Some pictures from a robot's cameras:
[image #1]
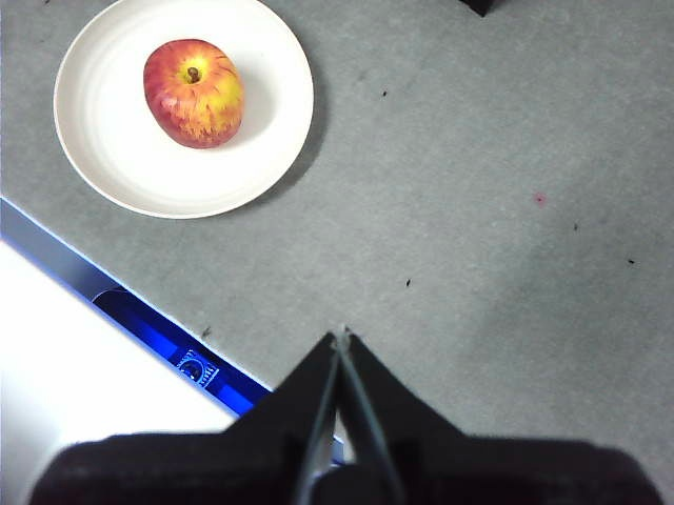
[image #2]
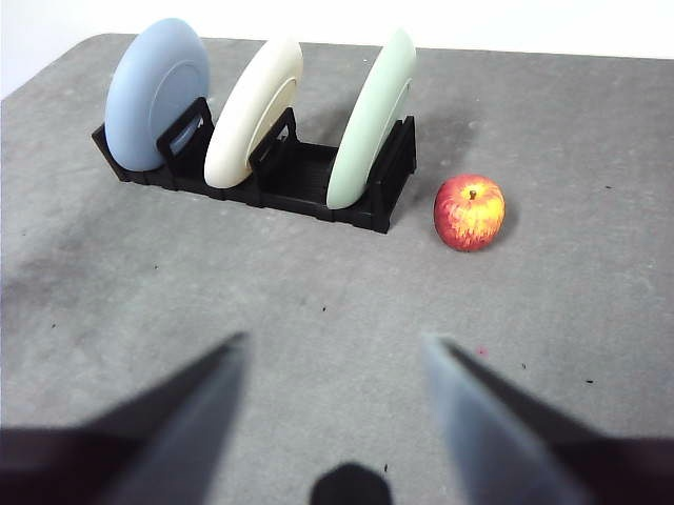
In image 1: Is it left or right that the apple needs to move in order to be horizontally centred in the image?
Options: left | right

right

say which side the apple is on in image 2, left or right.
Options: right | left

right

